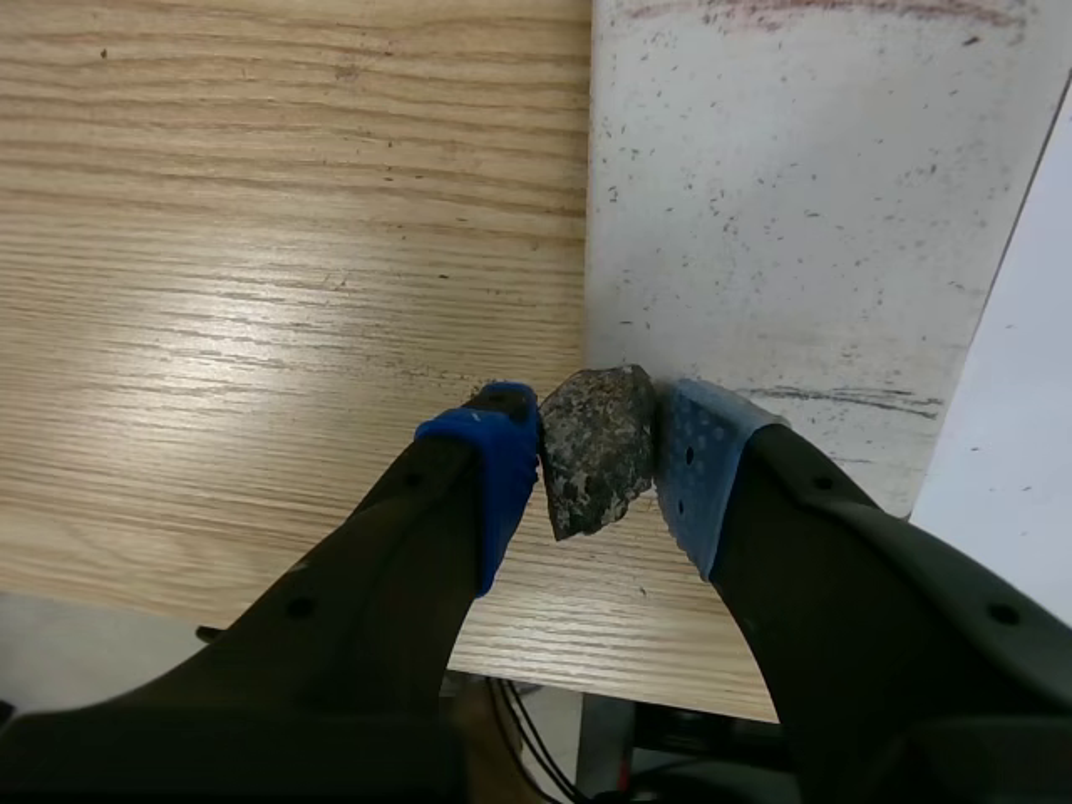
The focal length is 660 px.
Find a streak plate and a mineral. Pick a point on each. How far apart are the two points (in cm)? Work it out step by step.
Streak plate: at (786, 200), depth ≈ 9.4 cm
Mineral: at (588, 441), depth ≈ 12.5 cm
Offset in the image plane ≈ 4.4 cm
Depth offset = 12.5 - 9.4 = 3.1 cm
Total distance = sqrt(offset in the image plane^2 + depth offset^2) = sqrt(4.4^2 + 3.1^2) = 5.4 cm
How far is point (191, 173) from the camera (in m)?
0.121
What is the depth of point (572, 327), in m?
0.123
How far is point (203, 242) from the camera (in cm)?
12.8
